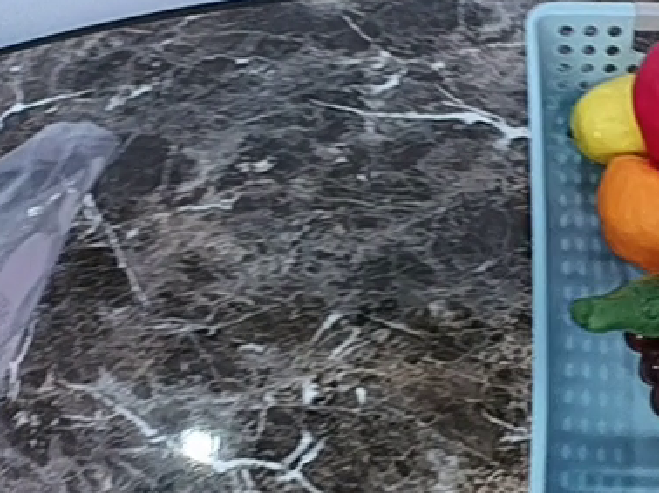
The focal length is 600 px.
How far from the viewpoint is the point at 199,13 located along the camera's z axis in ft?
1.692

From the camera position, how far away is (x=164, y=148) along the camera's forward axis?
450 millimetres

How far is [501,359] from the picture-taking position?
1.035 ft

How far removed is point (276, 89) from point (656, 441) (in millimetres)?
353

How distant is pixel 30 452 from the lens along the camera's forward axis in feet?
1.223

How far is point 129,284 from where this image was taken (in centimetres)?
40.6

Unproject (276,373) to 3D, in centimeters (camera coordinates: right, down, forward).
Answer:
(-3.2, 7.5, 34.9)

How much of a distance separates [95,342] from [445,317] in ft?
0.787

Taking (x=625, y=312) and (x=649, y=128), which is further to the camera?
(x=649, y=128)

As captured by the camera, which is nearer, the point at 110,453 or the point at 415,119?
the point at 110,453

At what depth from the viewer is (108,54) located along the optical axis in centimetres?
52.7

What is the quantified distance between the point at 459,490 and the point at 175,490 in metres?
0.169

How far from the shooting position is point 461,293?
13.31 inches

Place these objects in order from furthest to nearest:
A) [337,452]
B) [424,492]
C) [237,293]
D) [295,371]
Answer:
1. [237,293]
2. [295,371]
3. [337,452]
4. [424,492]

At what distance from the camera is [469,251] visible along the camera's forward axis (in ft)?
1.141

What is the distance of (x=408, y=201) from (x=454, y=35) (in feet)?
0.476

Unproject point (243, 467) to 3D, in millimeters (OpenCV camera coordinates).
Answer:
(-52, 128, 329)
